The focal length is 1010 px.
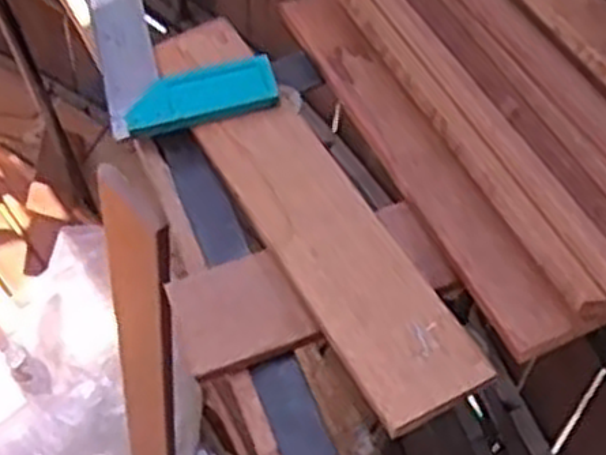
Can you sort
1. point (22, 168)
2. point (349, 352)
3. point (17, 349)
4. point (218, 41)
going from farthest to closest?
point (22, 168) → point (17, 349) → point (218, 41) → point (349, 352)

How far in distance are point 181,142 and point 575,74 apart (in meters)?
0.254

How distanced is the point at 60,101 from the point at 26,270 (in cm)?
34.8

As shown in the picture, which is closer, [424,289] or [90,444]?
[424,289]

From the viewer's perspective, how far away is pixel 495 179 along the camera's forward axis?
1.889ft

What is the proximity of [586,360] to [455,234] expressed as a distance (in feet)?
1.624

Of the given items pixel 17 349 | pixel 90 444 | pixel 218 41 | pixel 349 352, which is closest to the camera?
pixel 349 352

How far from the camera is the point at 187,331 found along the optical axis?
583 mm

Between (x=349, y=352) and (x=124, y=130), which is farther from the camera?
(x=124, y=130)

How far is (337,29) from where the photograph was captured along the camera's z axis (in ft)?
2.295

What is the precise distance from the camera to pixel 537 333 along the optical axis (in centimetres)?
53.9

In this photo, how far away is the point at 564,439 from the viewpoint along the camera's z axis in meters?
1.049

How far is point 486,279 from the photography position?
0.570 metres

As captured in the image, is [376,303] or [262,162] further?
[262,162]

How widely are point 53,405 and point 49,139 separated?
1.821 feet

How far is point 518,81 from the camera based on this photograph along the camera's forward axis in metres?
0.616

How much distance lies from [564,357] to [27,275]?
0.851 m

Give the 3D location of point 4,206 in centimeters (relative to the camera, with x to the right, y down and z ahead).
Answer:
(-49.0, -3.5, 166.7)

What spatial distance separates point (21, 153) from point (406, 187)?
118.0 cm

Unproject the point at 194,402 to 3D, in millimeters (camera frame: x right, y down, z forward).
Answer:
(-136, 219, 1269)

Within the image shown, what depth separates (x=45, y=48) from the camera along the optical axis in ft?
5.512

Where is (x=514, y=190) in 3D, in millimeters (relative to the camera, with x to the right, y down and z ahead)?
(119, -21, 570)

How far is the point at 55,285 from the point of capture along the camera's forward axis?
4.566 ft
